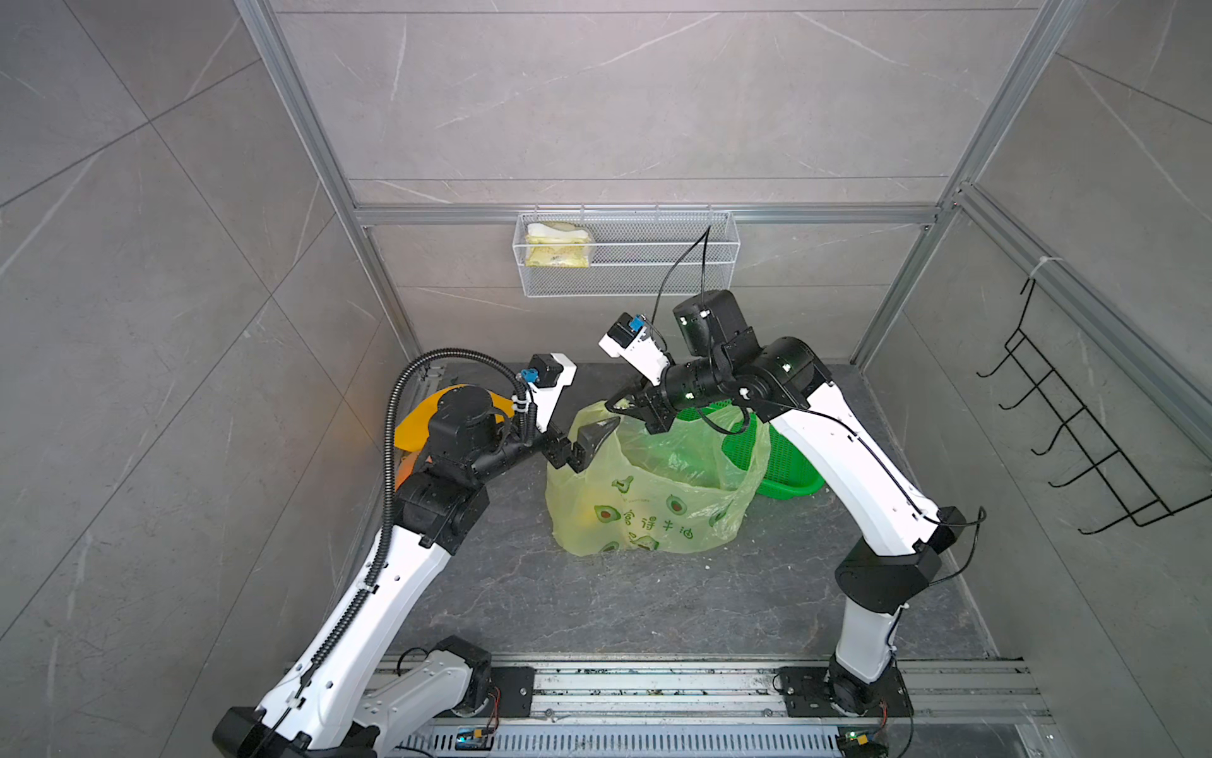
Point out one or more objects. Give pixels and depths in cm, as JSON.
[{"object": "yellow packet in basket", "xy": [546, 249], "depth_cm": 88.2}]
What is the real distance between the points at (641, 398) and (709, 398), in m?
0.082
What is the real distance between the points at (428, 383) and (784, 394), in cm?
101.7
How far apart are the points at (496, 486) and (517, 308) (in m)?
0.438
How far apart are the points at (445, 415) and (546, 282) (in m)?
0.582
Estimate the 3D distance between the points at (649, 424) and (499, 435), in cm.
18.5
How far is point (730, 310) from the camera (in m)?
0.500
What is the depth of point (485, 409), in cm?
47.8
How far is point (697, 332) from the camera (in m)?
0.513
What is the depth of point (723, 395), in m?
0.541
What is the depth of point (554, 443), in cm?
55.5
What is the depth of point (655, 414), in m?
0.564
